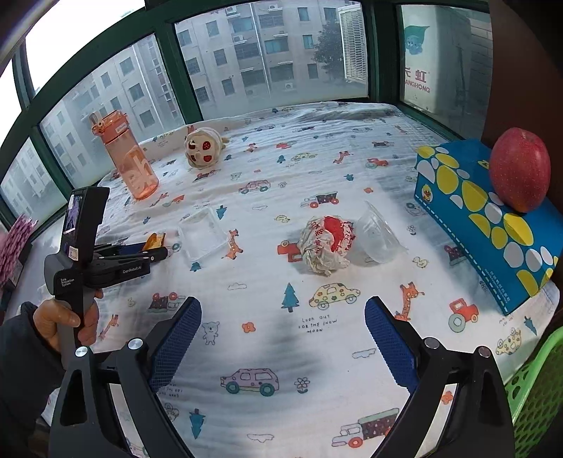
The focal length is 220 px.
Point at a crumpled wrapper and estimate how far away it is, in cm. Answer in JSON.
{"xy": [325, 245], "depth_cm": 20.0}
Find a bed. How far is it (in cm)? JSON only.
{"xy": [316, 352], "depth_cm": 17.3}
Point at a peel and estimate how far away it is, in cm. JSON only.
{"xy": [156, 241], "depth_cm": 28.8}
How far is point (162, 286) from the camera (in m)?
0.252
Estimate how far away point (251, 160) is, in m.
0.419
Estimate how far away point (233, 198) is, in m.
0.343
